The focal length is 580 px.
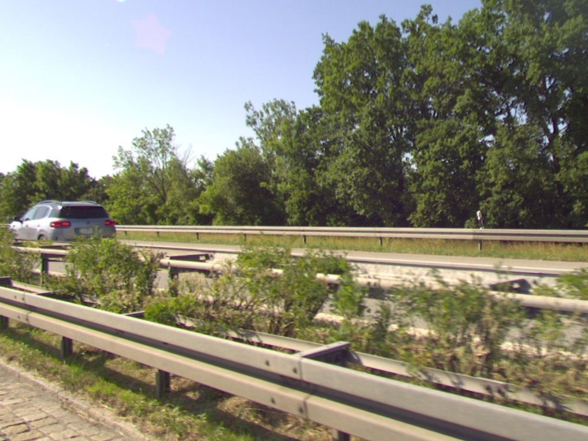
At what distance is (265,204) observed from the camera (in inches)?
2377

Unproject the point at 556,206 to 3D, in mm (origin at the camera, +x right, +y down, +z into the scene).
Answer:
(19479, -1032, 40651)

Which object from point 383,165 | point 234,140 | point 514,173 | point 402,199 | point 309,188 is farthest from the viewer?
point 234,140

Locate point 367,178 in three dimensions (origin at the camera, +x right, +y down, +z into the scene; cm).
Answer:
(483, -265, 3752)

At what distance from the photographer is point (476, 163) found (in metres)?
43.4

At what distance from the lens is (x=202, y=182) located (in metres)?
77.3

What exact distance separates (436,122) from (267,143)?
19439mm

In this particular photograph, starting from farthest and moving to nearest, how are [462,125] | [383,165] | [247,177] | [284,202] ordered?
[247,177], [284,202], [462,125], [383,165]

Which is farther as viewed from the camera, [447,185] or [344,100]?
[344,100]

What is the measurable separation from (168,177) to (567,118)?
52.8 metres

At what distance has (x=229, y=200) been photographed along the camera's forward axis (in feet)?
201

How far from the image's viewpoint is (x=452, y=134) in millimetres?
41945

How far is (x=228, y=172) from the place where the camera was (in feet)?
196

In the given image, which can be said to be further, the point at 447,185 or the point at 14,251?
the point at 447,185

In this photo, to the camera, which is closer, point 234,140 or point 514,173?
point 514,173

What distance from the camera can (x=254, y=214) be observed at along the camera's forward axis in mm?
59926

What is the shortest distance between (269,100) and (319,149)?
9.10m

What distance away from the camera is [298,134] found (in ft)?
186

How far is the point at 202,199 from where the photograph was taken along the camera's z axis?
63122mm

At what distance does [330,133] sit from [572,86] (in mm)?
22211

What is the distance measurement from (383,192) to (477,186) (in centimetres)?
660

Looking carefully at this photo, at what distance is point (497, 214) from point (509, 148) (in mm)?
4378

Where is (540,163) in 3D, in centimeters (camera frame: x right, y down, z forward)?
(1710, -381, 3801)
